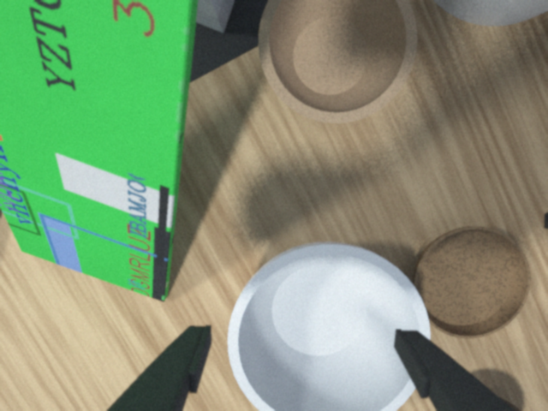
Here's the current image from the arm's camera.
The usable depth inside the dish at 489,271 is 0.3 inches.
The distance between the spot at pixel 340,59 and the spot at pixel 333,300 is 4.8 inches.
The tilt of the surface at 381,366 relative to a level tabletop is 66°.
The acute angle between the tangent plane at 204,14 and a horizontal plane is 90°.
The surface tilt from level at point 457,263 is 0°.
